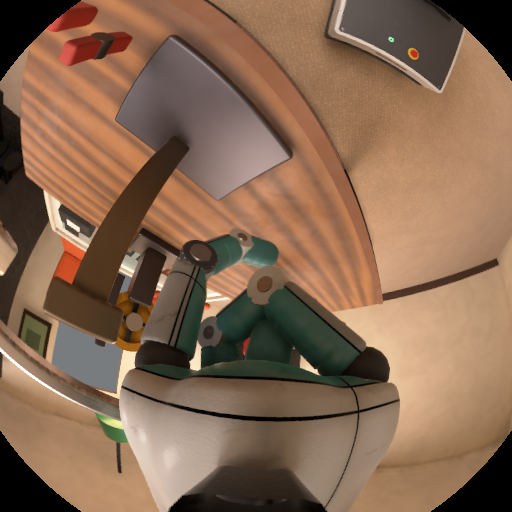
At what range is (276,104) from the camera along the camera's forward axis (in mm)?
135

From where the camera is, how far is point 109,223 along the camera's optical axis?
0.095 metres

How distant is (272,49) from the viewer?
44.3 cm

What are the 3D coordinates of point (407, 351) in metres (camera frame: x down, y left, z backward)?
(1.403, -2.226, -1.846)

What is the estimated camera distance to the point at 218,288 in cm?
58.0

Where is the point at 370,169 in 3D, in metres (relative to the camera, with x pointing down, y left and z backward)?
(-0.530, -0.702, -0.909)

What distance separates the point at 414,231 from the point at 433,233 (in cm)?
27.2

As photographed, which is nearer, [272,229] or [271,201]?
[271,201]

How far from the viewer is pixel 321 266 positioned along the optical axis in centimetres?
38.7

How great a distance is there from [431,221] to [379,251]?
0.633 meters

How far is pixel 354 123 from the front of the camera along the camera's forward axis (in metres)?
0.696

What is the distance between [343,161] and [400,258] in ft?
4.736

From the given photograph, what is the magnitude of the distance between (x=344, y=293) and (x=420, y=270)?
2313 millimetres

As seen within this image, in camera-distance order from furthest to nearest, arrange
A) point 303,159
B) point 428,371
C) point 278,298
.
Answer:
point 428,371, point 303,159, point 278,298

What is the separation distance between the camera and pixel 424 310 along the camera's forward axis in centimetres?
193.2

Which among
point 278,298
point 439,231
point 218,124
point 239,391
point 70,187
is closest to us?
point 239,391

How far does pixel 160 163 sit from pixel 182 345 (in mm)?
151

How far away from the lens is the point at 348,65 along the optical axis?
439 mm

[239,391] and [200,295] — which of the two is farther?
[200,295]

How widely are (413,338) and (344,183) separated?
3.074m

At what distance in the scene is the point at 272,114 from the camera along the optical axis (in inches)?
5.70

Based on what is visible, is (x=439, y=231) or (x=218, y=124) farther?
(x=439, y=231)

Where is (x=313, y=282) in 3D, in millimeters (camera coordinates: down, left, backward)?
(68, -148, -462)
